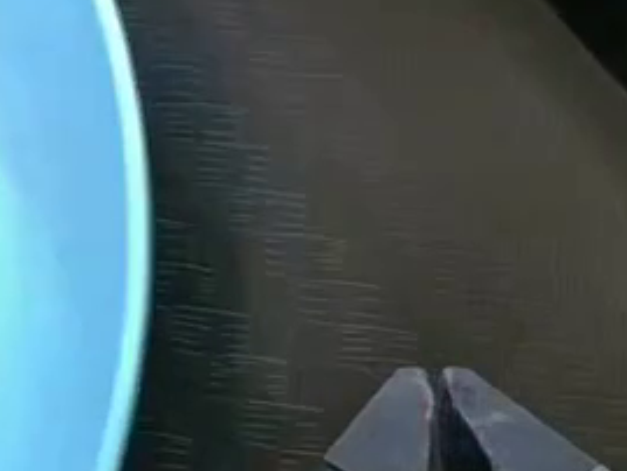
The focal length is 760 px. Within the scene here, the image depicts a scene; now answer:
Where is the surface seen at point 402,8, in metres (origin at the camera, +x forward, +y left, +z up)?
(0.164, -0.019, 0.048)

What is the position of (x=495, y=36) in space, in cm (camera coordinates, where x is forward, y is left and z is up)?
(15.9, -3.8, 4.2)

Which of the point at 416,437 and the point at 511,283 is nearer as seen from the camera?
the point at 416,437

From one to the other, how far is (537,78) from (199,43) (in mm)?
73

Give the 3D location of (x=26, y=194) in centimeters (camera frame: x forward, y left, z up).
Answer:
(15.4, 5.6, 0.8)

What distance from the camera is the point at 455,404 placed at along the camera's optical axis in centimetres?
8.9

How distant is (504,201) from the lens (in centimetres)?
15.4

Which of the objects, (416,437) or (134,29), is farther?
(134,29)

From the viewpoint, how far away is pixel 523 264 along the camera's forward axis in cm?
15.1

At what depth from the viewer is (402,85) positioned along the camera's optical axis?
16.2cm

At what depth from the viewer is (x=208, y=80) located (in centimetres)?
16.7

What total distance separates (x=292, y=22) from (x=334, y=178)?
1.42 inches

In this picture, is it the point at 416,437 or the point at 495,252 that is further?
the point at 495,252

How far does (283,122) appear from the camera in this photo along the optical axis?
163 millimetres

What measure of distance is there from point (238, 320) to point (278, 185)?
1.15 inches

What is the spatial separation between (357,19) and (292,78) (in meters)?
0.019

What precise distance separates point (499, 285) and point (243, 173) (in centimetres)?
5.8

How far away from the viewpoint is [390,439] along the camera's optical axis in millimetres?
79

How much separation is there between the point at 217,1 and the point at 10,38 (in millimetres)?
43

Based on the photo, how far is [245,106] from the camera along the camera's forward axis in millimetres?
165

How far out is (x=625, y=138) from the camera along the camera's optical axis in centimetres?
15.1
